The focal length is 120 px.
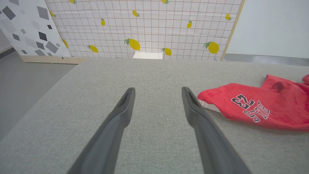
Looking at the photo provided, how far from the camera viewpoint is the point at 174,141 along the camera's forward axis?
0.19m

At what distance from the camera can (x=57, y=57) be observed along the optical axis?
1.03 meters

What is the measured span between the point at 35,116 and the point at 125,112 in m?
0.29

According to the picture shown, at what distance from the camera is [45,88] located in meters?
0.84

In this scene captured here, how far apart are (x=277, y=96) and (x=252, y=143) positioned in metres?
0.12

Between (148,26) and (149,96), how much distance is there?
671 mm

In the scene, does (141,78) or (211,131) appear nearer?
(211,131)

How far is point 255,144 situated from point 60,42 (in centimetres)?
124.8

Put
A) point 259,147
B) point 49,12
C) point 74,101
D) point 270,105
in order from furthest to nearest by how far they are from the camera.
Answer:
1. point 49,12
2. point 74,101
3. point 270,105
4. point 259,147

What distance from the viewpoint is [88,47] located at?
935 millimetres

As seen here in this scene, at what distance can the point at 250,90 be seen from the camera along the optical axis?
0.24m

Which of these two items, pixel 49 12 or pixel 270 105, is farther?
pixel 49 12

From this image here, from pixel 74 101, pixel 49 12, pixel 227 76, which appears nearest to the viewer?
pixel 74 101

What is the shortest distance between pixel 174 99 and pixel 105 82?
186mm

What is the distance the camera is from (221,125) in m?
0.21

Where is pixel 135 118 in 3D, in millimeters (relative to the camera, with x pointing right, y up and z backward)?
(-36, -70, -227)

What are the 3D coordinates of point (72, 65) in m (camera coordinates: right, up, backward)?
(-0.733, 0.152, -1.050)

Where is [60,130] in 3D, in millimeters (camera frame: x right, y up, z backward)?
(-175, -91, -213)

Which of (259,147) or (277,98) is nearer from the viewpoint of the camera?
(259,147)

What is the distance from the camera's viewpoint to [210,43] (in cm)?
83.7

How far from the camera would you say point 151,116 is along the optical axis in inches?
8.97

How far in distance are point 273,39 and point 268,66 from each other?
34.77 inches

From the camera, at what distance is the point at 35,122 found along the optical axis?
0.759 feet
